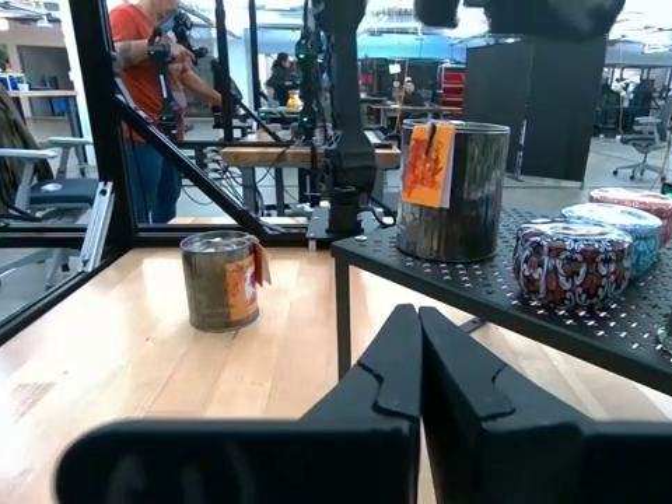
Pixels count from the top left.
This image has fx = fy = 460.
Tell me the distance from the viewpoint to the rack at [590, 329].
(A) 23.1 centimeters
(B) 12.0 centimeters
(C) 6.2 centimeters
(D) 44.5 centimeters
A
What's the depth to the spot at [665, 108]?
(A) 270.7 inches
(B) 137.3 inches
B
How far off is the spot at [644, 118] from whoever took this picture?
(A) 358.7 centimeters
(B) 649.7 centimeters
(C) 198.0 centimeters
A
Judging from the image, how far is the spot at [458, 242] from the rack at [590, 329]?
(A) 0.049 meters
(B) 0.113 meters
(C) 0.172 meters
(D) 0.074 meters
B
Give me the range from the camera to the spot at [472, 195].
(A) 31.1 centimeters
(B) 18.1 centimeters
A
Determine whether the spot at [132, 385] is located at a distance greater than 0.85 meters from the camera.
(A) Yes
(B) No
B
